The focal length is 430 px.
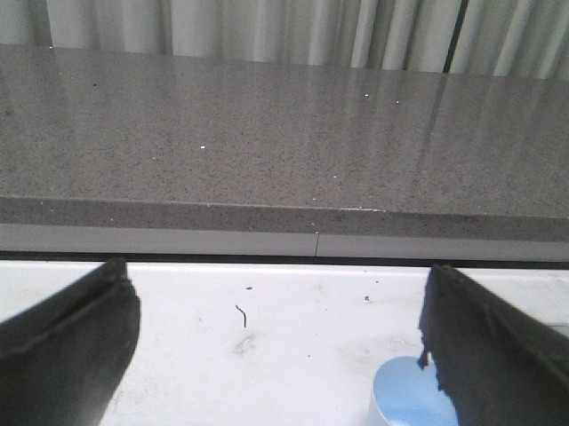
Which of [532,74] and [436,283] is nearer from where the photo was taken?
[436,283]

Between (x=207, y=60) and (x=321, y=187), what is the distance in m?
0.63

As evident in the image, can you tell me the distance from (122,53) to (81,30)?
10.7 centimetres

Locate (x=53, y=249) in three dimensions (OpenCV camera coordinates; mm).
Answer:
(-297, 73, 563)

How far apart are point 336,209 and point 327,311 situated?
0.12 m

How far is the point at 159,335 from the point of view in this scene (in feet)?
1.57

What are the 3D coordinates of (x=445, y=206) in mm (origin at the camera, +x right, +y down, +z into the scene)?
(207, 17, 564)

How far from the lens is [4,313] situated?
48.9 centimetres

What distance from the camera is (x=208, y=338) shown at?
479 mm

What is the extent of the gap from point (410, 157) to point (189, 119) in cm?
37.1

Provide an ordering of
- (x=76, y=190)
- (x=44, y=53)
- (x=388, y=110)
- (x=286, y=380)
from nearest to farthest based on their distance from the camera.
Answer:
(x=286, y=380), (x=76, y=190), (x=388, y=110), (x=44, y=53)

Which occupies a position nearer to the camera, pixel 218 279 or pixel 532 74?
pixel 218 279

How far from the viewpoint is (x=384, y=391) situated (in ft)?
1.24

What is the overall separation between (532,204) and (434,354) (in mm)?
558

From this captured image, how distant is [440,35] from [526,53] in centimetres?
24.5

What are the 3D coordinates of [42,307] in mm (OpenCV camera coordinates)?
(-45, 21, 81)

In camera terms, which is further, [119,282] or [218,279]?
[218,279]

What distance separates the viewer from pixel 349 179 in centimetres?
60.6

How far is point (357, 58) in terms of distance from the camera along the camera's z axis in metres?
1.10

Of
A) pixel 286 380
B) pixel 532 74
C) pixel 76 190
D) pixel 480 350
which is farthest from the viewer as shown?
pixel 532 74

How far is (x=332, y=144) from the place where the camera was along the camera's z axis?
0.70 meters

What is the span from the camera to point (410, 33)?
110.2 cm

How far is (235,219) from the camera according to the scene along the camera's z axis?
54.4 cm
